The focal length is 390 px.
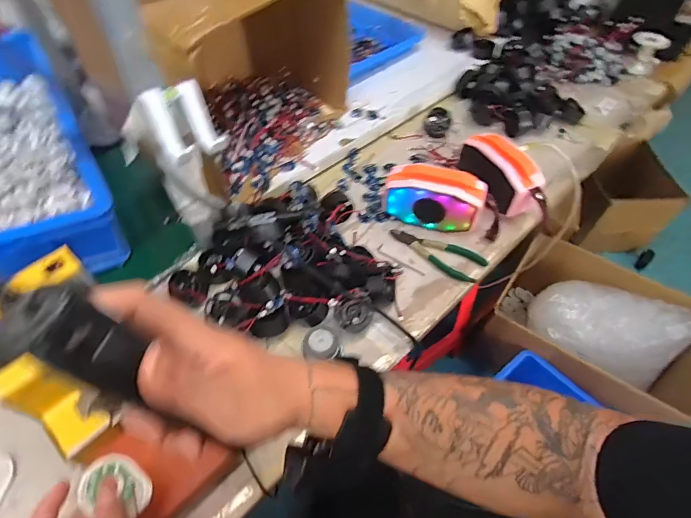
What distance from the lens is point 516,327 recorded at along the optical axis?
103.5 cm

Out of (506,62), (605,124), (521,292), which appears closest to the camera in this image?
(605,124)

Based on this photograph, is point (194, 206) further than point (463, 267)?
No

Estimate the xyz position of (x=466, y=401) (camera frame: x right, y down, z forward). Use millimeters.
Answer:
(87, 104, 285)

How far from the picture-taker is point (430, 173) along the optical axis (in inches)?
24.54

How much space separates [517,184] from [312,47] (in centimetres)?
45.7

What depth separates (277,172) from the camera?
2.209ft

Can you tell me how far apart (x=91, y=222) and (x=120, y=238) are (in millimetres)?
58

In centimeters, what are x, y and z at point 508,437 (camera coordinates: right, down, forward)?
(11.3, 12.6, 27.5)

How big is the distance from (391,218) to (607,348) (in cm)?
80.2

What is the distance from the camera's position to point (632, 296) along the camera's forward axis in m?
1.131

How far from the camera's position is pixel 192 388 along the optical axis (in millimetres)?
201

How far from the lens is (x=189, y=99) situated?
0.417 meters

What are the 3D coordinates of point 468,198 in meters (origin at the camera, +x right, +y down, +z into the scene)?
(0.177, -0.087, 0.588)

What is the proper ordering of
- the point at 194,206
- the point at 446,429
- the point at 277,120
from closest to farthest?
the point at 446,429 < the point at 194,206 < the point at 277,120

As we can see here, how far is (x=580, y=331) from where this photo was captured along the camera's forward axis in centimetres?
110.5

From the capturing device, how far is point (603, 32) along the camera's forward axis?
0.952 meters

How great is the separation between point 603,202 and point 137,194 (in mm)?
1463

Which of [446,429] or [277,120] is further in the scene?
[277,120]

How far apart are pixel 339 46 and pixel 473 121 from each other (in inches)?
12.47

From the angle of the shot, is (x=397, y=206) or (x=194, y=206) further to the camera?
(x=397, y=206)

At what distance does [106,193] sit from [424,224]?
48.1 cm

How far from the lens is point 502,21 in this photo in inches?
37.64
